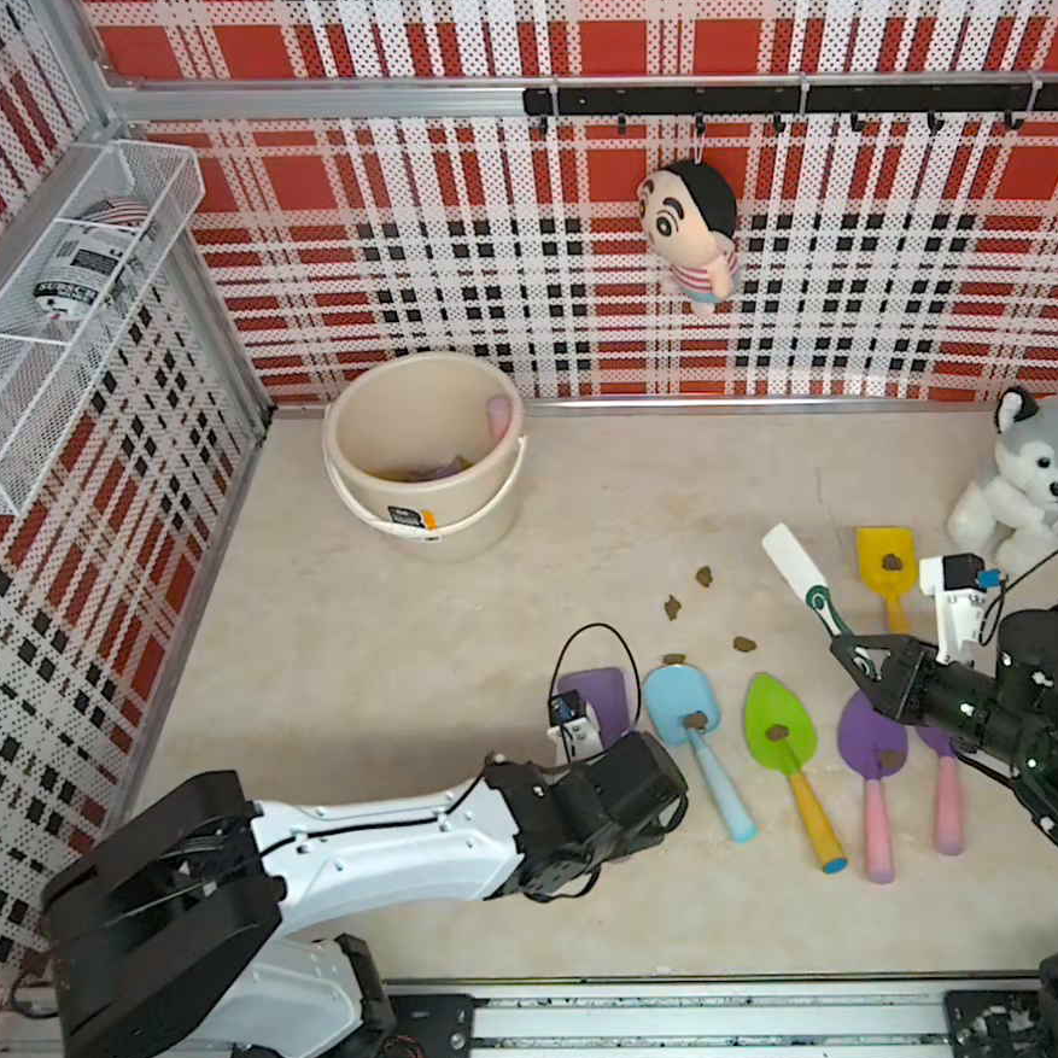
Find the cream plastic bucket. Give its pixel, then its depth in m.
(404, 432), 1.004 m
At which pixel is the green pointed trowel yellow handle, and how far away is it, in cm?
(778, 720), 93.8 cm
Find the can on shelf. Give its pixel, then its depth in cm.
(81, 270), 78.0 cm
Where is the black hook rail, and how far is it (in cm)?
(697, 98), 90.2 cm
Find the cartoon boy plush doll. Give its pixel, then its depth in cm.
(688, 211), 92.0 cm
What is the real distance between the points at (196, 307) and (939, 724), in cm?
96.9
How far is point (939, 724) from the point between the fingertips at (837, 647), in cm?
12.2
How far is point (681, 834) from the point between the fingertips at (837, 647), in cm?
24.9
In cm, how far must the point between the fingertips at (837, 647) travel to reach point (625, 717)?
25.7
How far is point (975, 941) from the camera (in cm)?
81.6
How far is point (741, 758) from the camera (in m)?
0.92
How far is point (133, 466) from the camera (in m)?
0.99
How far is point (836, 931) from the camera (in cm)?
80.4
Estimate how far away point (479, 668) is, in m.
0.98
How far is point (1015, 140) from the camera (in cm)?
97.8
